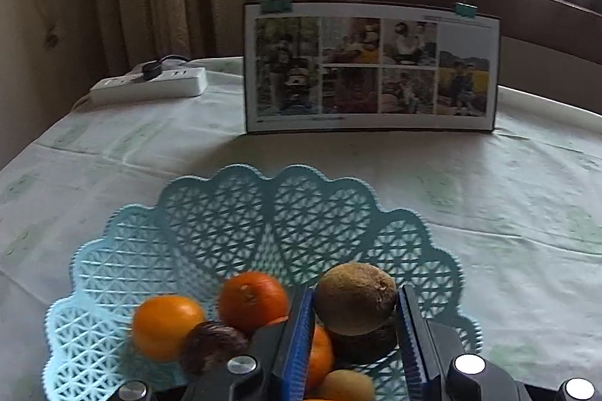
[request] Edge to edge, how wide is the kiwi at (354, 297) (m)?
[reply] Probably around 0.026 metres.
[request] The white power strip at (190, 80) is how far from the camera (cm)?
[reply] That's 45.0 centimetres.
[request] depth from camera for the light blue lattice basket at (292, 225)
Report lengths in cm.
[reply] Estimated at 24.4 centimetres.
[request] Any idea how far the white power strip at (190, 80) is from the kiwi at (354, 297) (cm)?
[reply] 45.5 centimetres
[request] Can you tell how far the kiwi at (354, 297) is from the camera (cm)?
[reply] It's 11.3 centimetres away.
